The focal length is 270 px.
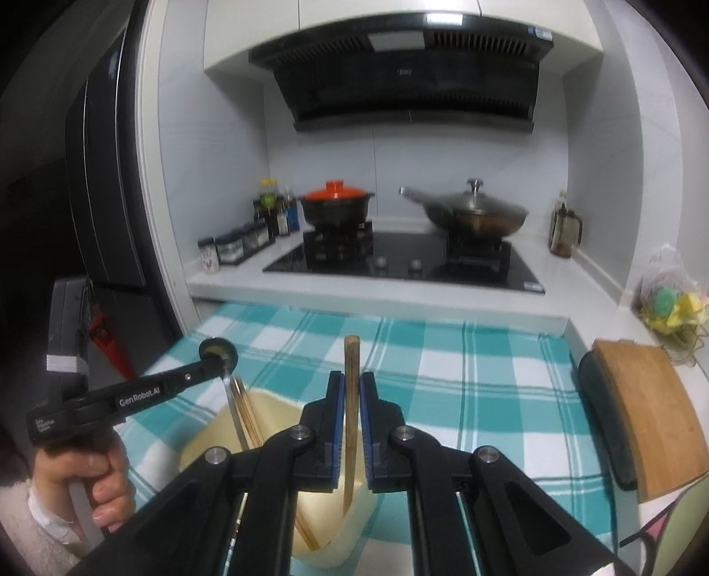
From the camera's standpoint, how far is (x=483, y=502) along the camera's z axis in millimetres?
52

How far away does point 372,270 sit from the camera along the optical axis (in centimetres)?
68.5

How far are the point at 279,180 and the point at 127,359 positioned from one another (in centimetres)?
141.9

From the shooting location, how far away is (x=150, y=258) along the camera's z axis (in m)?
0.654

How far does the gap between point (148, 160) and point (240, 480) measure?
830 millimetres

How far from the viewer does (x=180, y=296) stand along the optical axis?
28.80 inches

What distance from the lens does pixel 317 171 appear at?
3.411ft

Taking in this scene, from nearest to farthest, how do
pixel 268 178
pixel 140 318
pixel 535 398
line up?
pixel 535 398
pixel 140 318
pixel 268 178

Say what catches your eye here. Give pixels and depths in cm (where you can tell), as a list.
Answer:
- orange-lidded pot (336, 205): 74.9 cm
- wok (469, 215): 59.0 cm
- wooden cutting board (647, 407)
- yellow holder (270, 412): 26.0 cm

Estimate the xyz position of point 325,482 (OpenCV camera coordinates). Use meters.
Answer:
(-0.007, 0.049, 0.065)

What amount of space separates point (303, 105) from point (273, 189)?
0.384 m

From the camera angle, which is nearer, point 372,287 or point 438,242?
point 372,287

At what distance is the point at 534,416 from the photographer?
0.324m

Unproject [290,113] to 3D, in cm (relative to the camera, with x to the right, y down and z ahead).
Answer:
(-25.6, -82.8, 93.2)

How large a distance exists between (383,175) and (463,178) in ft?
1.027

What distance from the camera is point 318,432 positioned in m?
0.082

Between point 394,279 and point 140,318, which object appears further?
point 140,318

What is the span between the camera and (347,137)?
933 millimetres
